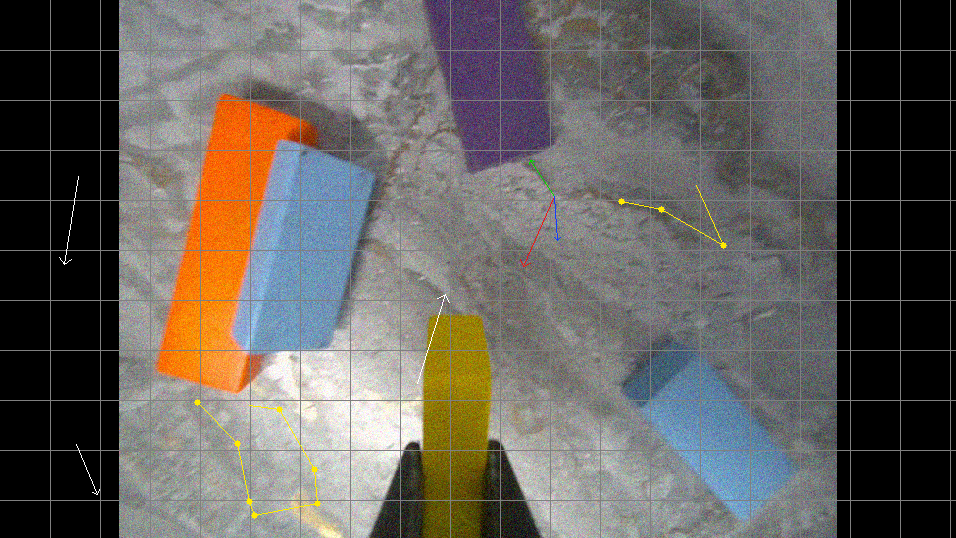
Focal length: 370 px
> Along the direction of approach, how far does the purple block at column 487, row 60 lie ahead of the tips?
7.1 cm
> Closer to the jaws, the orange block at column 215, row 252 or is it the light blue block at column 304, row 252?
the light blue block
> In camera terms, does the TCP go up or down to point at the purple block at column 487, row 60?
up
